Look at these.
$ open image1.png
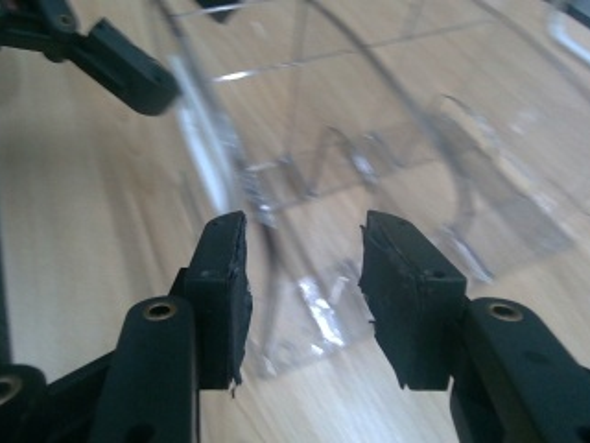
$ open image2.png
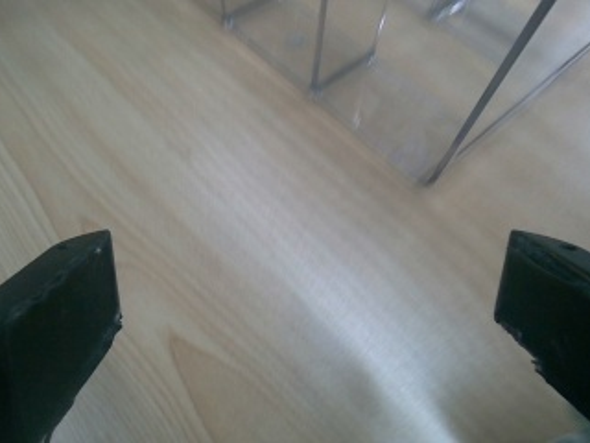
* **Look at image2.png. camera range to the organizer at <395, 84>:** 228 millimetres
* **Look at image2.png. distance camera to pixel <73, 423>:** 143 millimetres
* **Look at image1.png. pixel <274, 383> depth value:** 216 millimetres
